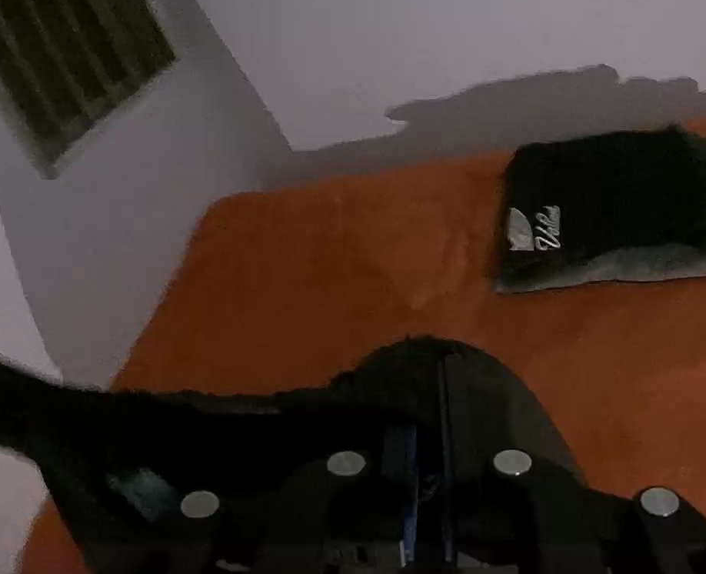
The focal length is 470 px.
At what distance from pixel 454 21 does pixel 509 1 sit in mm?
124

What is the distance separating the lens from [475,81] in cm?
93.3

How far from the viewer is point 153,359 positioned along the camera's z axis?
0.94 metres

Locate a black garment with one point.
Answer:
(161, 411)

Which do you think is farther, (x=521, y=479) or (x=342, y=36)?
(x=342, y=36)

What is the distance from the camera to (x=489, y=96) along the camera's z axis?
3.113 feet

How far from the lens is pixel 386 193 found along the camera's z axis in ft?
3.07

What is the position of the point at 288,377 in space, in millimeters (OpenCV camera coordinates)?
(-106, 145, 745)

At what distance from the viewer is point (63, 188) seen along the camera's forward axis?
953mm

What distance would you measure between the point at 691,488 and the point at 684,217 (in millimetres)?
366

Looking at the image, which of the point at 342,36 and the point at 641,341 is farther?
the point at 342,36

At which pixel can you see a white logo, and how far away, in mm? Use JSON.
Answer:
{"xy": [521, 231], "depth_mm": 658}

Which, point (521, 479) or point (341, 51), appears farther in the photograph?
point (341, 51)

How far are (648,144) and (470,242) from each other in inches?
13.30

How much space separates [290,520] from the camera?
7.2cm

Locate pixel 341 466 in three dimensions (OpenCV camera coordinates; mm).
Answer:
(-3, 34, 85)

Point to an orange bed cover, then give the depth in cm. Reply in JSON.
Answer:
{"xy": [661, 418], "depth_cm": 44.9}

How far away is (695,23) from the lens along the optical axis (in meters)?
0.64

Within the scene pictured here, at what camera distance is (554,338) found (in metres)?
0.58
